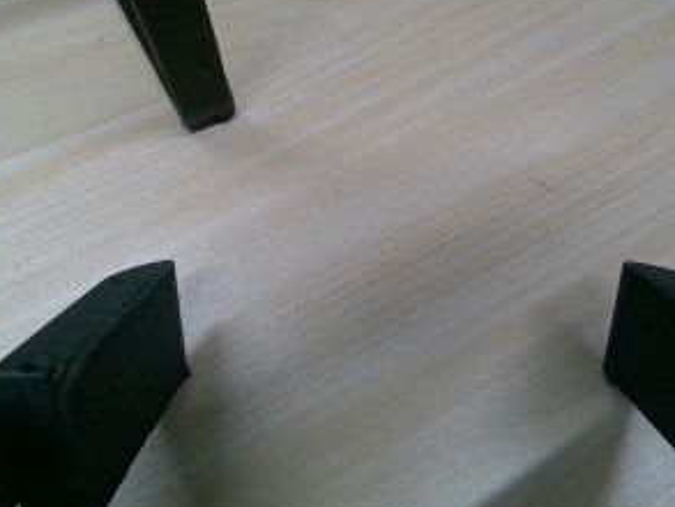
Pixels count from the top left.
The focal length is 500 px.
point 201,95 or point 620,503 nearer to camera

Point 620,503.

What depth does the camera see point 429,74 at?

~149 millimetres.

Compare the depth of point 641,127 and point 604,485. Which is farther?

Point 641,127.

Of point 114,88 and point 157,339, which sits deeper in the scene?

Point 114,88.

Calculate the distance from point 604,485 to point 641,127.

~98 millimetres.

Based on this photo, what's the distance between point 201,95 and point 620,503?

~129 millimetres.

